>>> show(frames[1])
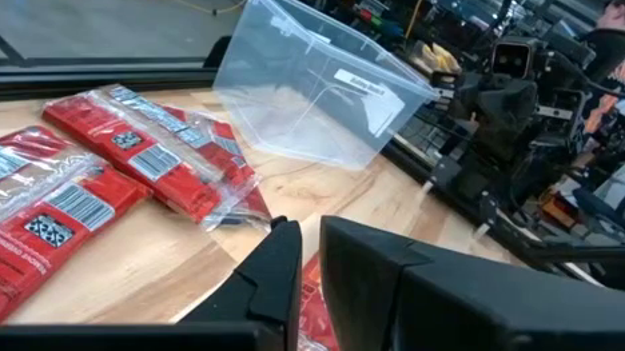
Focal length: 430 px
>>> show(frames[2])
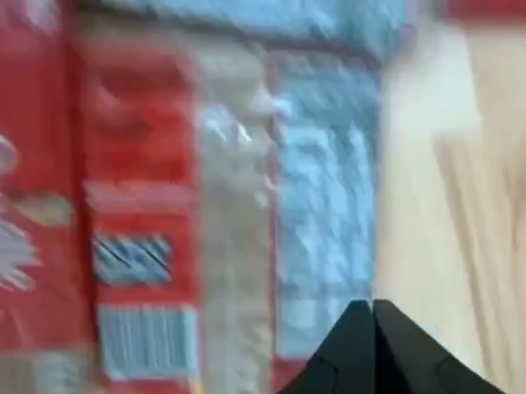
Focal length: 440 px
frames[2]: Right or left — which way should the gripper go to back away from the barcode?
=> right
